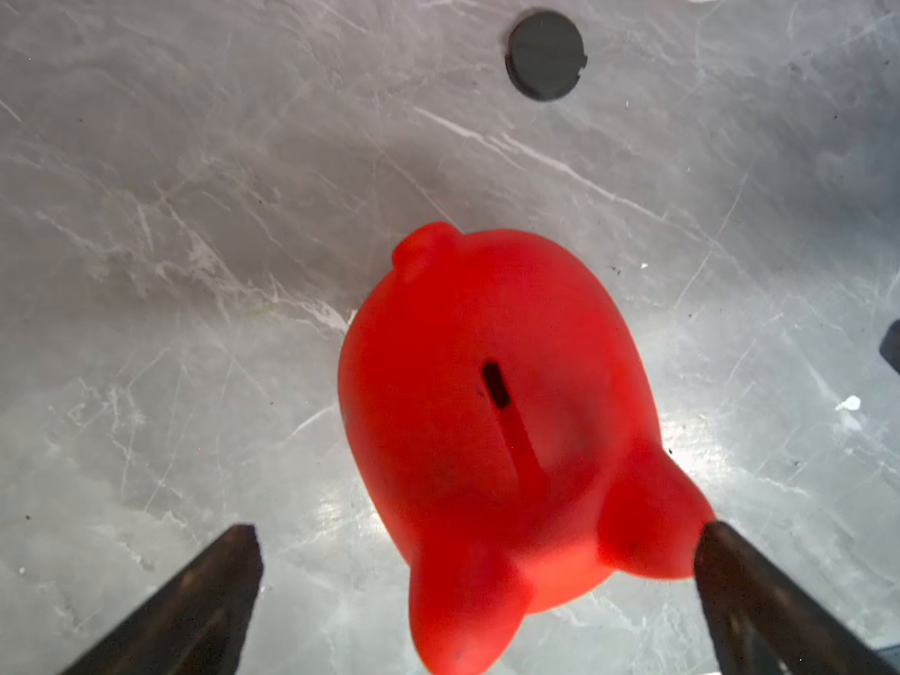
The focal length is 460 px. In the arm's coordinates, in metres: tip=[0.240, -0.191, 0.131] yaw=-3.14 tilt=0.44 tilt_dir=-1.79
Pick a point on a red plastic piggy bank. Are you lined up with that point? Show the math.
Red plastic piggy bank: pixel (529, 491)
Spot straight below the gripper: (475, 507)
Gap right in the picture: about 0.014 m
Gap up in the picture: about 0.003 m
Picture right, in the arm's axes = (cos(yaw), sin(yaw)) = (cos(-3.14), sin(-3.14)) = (-1.000, -0.002)
Picture up, in the arm's axes = (-sin(yaw), cos(yaw)) = (0.002, -1.000)
Move = gap right * picture right + gap up * picture up = 0.014 * (-1.000, -0.002) + 0.003 * (0.002, -1.000) = (-0.014, -0.003) m
Goal = tip + move = (0.240, -0.191) + (-0.014, -0.003) = (0.226, -0.194) m
Length of the move = sqrt((-0.014)^2 + (-0.003)^2) = 0.014 m
Lined up (within 0.02 m)? 0.014 < 0.02, so yes
